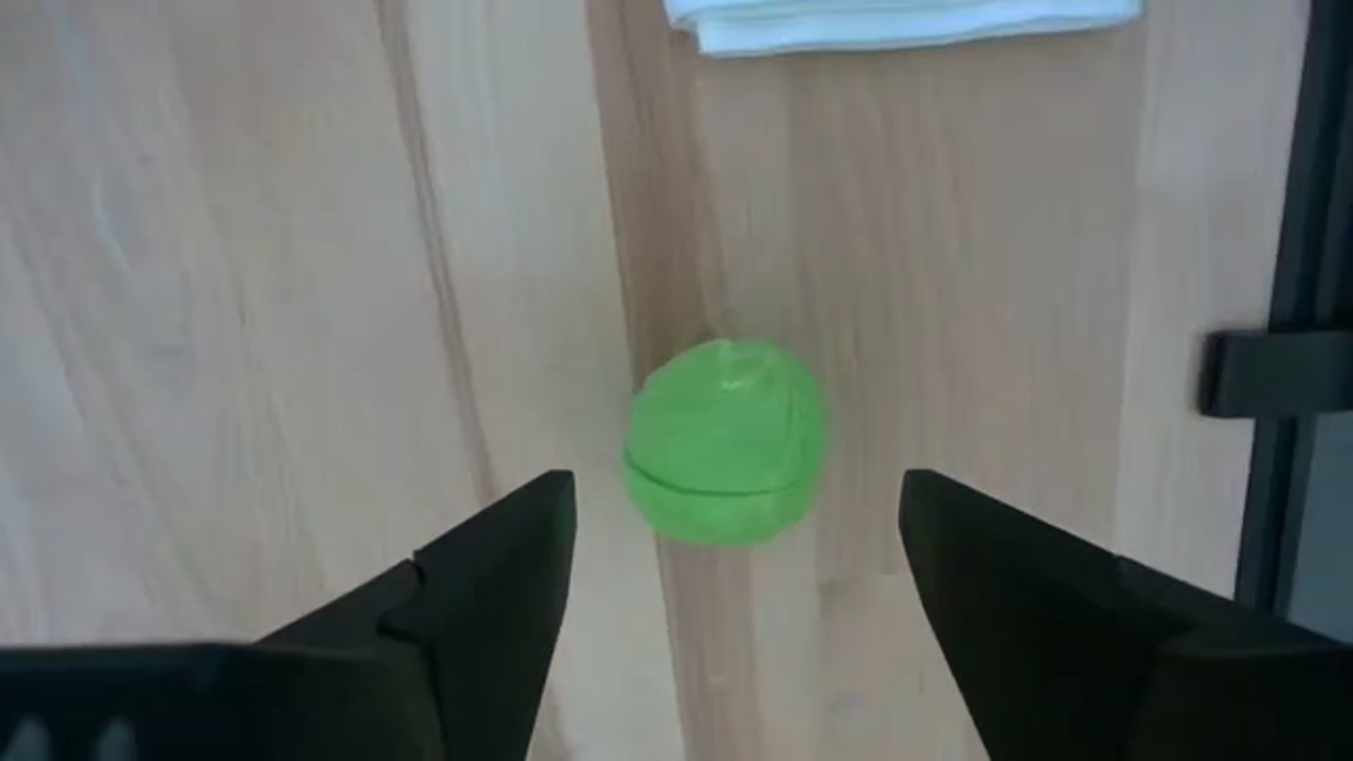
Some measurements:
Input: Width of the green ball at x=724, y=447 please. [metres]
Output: 0.044
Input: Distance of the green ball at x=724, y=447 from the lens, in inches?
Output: 5.7
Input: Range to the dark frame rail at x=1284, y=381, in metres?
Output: 0.186
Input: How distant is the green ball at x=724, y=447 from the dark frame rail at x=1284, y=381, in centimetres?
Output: 16.2
